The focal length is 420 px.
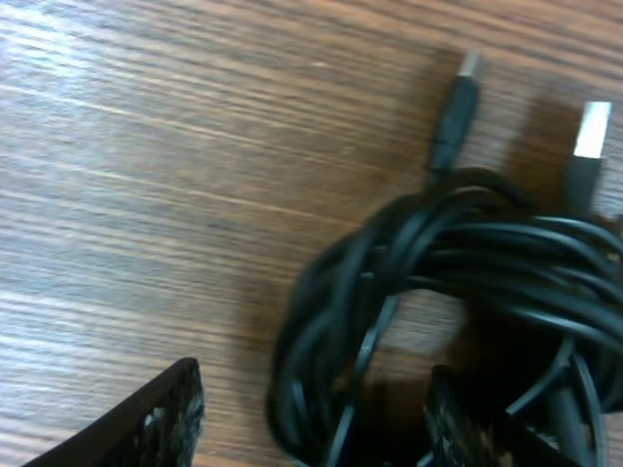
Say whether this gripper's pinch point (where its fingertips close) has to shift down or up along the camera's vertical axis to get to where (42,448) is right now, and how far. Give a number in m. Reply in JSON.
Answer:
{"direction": "down", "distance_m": 0.026}

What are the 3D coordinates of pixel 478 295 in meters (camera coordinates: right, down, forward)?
(0.033, 0.012, 0.082)

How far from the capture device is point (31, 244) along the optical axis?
104mm

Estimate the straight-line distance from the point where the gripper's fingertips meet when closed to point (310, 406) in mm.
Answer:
10

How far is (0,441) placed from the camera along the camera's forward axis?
117 mm

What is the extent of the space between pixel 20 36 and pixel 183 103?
0.121 ft

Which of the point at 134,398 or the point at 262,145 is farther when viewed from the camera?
the point at 262,145

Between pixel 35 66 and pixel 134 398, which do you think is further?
pixel 35 66

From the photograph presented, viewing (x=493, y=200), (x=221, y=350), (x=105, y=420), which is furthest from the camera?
(x=221, y=350)

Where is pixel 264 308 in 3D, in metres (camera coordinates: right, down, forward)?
(-0.012, 0.020, 0.111)

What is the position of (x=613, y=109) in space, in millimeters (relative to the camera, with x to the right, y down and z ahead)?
(75, -31, 103)

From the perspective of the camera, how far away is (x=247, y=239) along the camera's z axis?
10.6cm

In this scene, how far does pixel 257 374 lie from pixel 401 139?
2.87 inches

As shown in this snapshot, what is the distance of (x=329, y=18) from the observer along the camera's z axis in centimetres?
9.4

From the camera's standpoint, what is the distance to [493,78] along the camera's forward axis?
0.099 metres

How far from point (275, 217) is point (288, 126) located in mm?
22

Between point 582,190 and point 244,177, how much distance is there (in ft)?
0.268

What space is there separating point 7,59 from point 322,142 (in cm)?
7.2

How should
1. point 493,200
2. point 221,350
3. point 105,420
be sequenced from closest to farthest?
point 105,420, point 493,200, point 221,350

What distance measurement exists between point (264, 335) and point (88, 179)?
0.190 feet

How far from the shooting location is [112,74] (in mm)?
95

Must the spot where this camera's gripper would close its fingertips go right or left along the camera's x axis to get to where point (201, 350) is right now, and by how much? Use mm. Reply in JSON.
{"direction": "left", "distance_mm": 30}

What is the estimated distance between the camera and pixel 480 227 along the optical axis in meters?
0.083

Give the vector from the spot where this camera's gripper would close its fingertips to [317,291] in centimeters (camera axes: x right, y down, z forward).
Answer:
(0.0, -2.1, 0.2)

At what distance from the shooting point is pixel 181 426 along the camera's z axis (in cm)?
8.2

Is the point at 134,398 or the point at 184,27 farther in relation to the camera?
the point at 184,27

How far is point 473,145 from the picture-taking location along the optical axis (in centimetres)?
10.3
